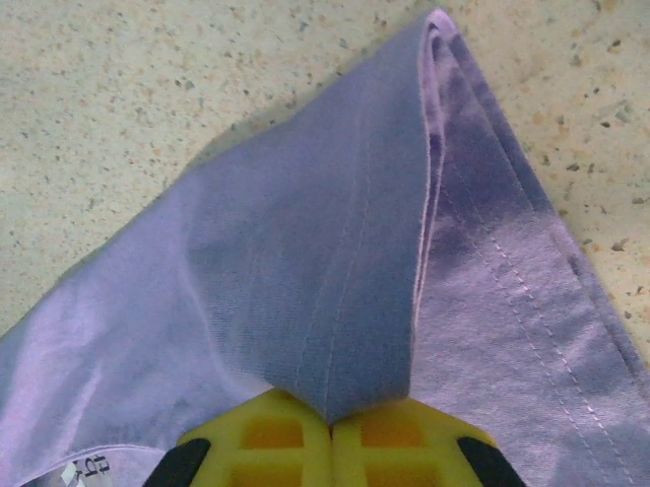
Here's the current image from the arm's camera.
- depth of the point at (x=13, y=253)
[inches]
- The camera is 11.2 inches from the point at (x=13, y=253).
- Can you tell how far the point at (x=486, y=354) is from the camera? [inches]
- Its depth is about 4.9 inches.
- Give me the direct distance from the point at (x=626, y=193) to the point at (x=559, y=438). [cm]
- Somewhere around 7.4 centimeters.
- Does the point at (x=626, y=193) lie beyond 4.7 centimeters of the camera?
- Yes.
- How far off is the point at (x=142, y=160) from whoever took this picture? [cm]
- I'd estimate 19.3 centimeters.
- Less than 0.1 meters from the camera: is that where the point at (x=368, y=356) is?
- Yes.
